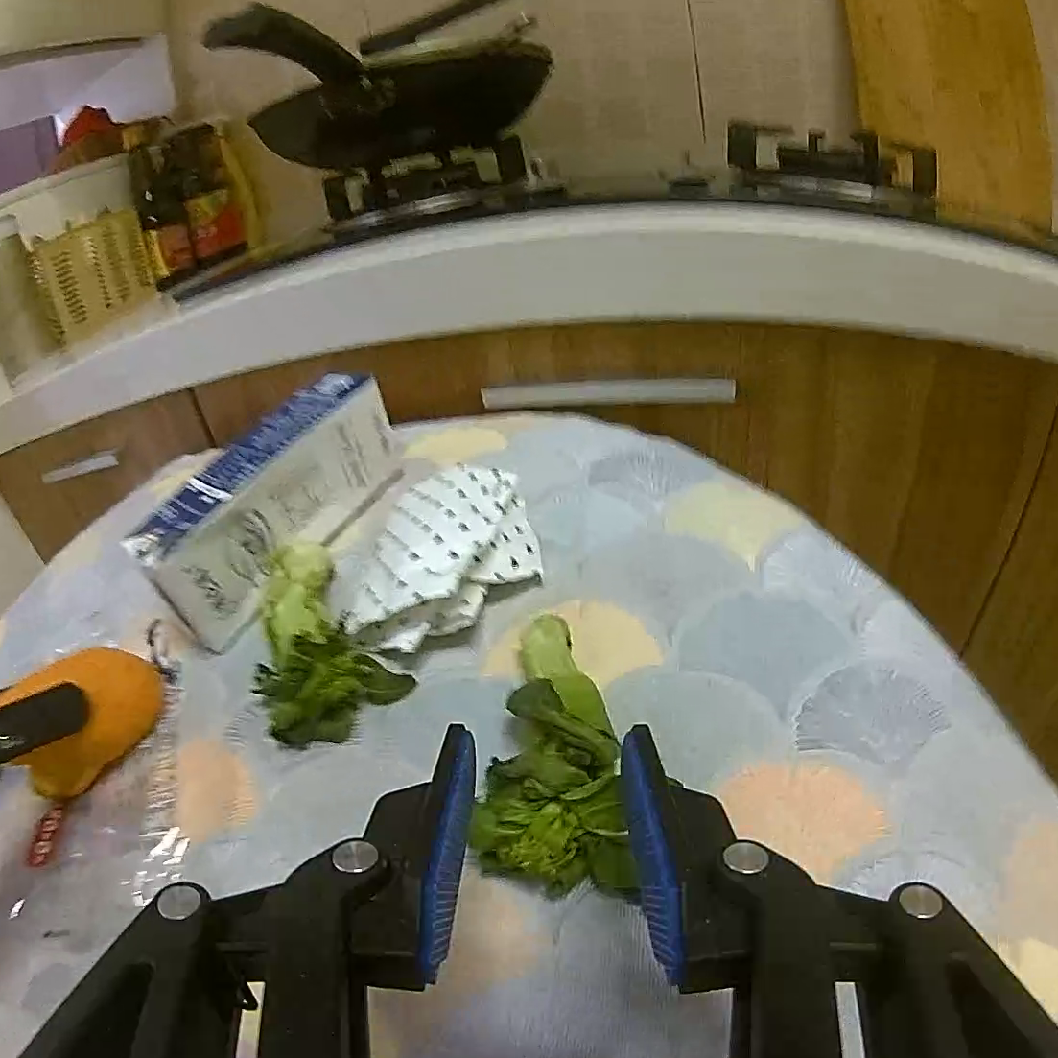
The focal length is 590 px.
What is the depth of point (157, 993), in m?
0.045
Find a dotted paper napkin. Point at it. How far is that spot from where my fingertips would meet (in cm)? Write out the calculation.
Where the fingertips would meet: at (556, 769), depth ≈ 12.9 cm
Dotted paper napkin: at (455, 537), depth ≈ 21.4 cm
Ahead = object depth - fingertip depth = 21.4 - 12.9 = 8.5 cm
Right of the fingertips ≈ -3.6 cm
Down from the fingertips ≈ -6.2 cm
Straight-line distance = √(ahead² + right² + down²) = √(8.5² + (-3.6)² + (-6.2)²) = 11.1 cm
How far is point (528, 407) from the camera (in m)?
0.330
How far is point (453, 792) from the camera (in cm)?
9.4
